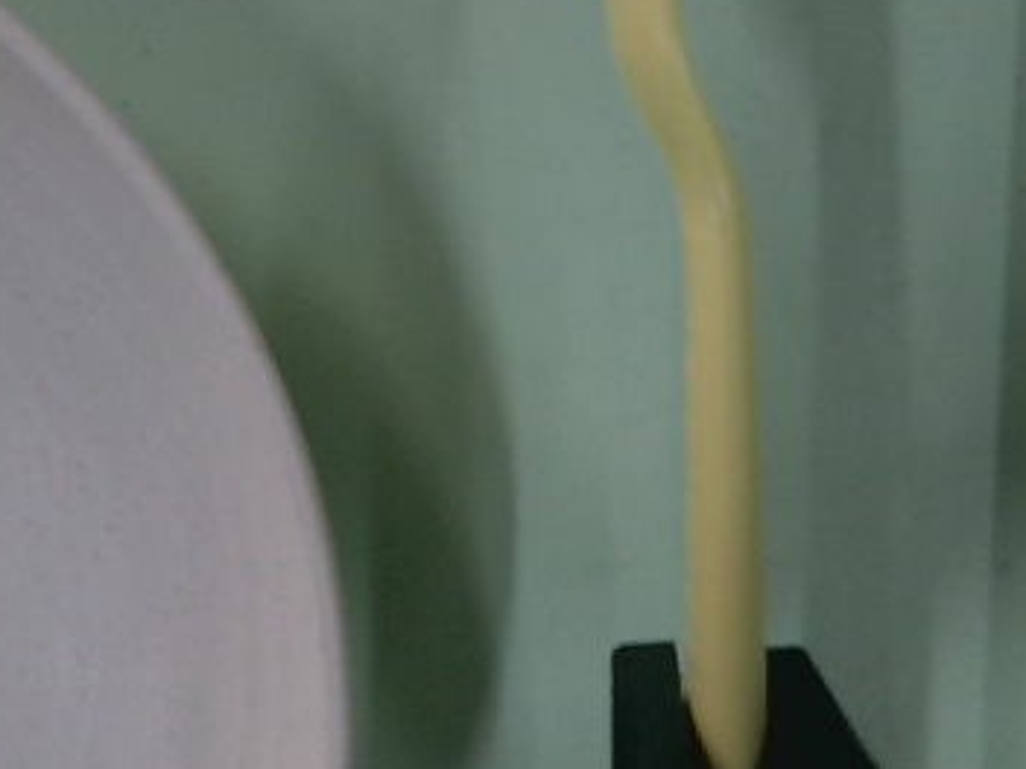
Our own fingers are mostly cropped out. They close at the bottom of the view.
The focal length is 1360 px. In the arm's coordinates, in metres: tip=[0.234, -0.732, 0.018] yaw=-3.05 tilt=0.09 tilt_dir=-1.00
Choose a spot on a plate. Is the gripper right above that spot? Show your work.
Plate: pixel (13, 618)
Where the gripper would land: (718, 685)
Offset right in the picture ≈ -0.092 m
Offset up in the picture ≈ 0.010 m
Picture right, in the arm's axes = (cos(yaw), sin(yaw)) = (cos(-3.05), sin(-3.05)) = (-0.996, -0.091)
Picture up, in the arm's axes = (-sin(yaw), cos(yaw)) = (0.091, -0.996)
Move = offset right * picture right + offset up * picture up = -0.092 * (-0.996, -0.091) + 0.010 * (0.091, -0.996) = (0.093, -0.002) m
New position = tip + move = (0.234, -0.732) + (0.093, -0.002) = (0.327, -0.734) m
Length of the move = sqrt(0.093^2 + (-0.002)^2) = 0.093 m
Lined up (within 0.02 m)? 0.093 >= 0.02, so no
